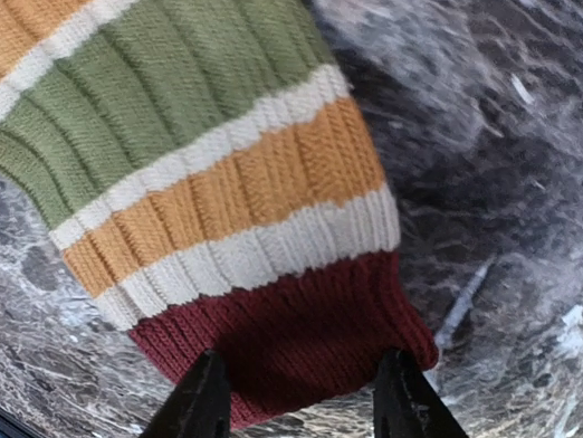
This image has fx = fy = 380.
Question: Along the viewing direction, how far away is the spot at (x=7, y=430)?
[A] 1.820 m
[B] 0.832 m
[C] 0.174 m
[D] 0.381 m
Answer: C

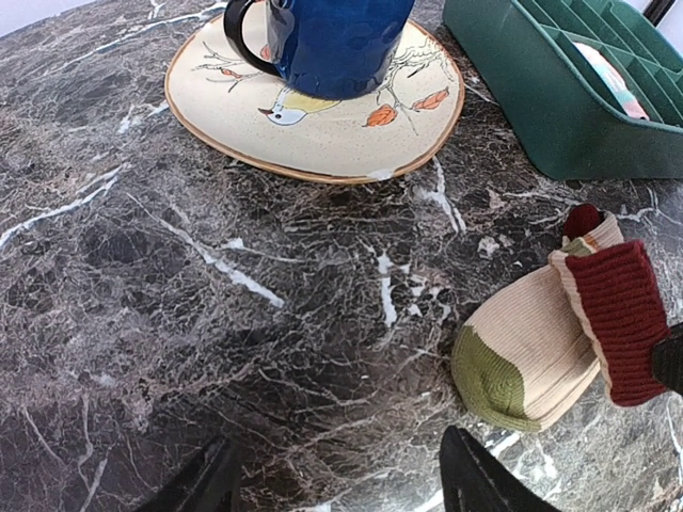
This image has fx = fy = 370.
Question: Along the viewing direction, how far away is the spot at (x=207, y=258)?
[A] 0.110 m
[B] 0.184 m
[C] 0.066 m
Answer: B

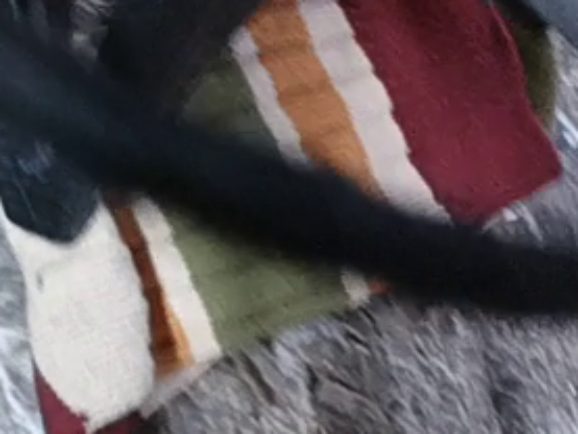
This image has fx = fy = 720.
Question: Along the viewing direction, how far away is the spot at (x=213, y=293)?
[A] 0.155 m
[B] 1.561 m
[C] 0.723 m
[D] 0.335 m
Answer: A

